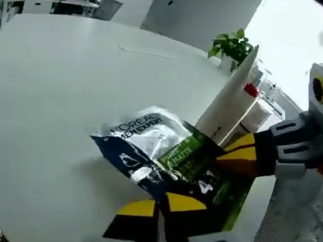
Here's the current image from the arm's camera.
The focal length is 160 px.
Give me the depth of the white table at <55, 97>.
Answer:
About 21 cm
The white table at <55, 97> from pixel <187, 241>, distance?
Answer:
About 24 cm
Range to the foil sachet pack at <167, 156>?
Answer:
About 15 cm
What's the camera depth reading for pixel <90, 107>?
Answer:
About 23 cm
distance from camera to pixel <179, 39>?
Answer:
About 306 cm
